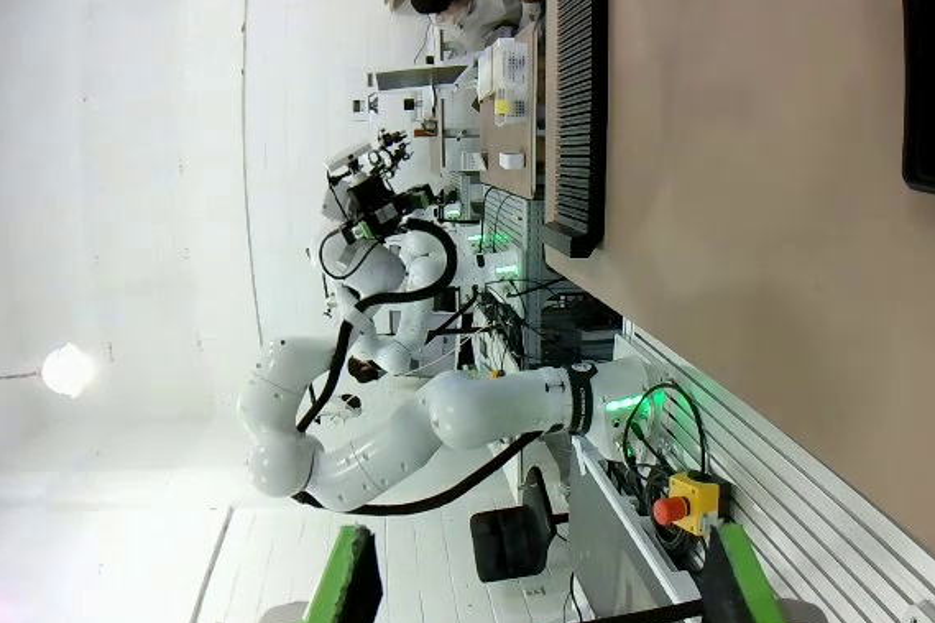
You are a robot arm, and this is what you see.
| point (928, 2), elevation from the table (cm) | 2.3 |
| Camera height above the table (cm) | 29.7 |
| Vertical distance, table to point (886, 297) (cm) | 0.0 |
